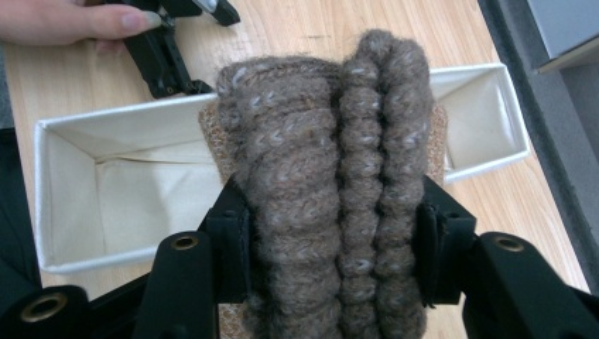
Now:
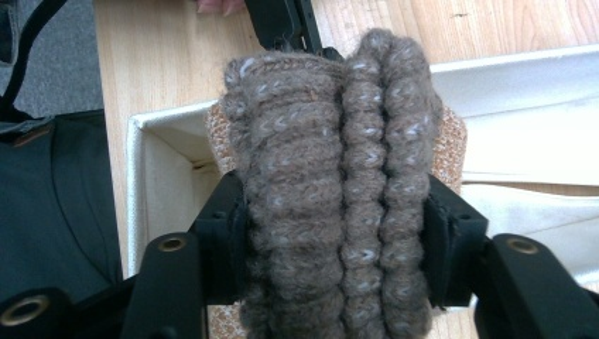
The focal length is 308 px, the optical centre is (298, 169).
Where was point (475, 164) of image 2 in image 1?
hidden
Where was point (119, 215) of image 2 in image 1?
[33, 212]
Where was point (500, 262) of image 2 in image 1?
on the gripper
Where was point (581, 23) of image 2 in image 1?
hidden
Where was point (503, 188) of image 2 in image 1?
hidden
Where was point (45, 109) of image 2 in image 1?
out of view
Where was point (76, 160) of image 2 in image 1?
out of view
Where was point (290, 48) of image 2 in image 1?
[163, 82]
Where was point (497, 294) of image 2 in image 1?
on the gripper
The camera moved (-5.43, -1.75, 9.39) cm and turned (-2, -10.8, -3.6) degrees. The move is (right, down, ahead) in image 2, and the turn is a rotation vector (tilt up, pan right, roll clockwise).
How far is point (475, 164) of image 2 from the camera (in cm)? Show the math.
Same point in image 1: hidden, so can't triangulate
Depth: about 23.3 cm
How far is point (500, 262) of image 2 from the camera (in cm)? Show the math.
Same point in image 1: it moves with the camera, so can't triangulate
Depth: about 6.2 cm
